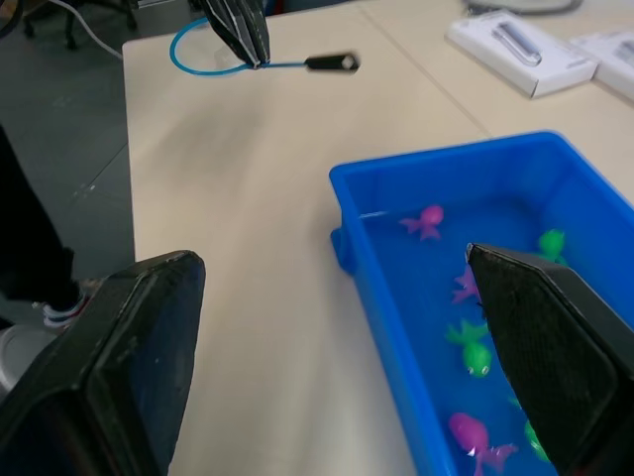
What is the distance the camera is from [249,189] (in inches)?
15.46

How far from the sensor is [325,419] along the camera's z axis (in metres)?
0.254

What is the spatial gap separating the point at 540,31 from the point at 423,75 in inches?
7.07

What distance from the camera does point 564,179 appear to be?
0.304 m

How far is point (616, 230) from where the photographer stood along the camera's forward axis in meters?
0.271

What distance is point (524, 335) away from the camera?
0.242 feet

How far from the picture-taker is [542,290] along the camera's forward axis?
0.069 m

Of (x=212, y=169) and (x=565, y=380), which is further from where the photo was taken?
(x=212, y=169)

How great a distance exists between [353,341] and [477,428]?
3.86 inches

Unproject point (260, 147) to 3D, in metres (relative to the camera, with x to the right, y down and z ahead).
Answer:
(-0.064, -0.098, 0.432)

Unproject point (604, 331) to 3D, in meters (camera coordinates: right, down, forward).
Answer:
(0.044, 0.015, 0.058)

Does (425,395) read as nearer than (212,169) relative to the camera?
Yes

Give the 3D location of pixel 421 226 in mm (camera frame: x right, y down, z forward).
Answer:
(87, -7, 326)

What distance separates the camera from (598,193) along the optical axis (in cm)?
28.1

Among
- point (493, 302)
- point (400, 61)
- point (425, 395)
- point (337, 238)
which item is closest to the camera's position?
point (493, 302)

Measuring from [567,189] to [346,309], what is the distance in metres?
0.200

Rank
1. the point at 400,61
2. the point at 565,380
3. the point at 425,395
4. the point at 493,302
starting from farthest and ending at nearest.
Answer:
1. the point at 400,61
2. the point at 425,395
3. the point at 493,302
4. the point at 565,380

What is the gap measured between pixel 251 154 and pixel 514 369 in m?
0.384

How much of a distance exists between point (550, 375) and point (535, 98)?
0.501m

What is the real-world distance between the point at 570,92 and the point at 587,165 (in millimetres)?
245

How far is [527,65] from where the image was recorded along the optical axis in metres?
0.490

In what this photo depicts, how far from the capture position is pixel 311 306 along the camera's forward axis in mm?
305

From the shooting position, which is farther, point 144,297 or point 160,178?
point 160,178
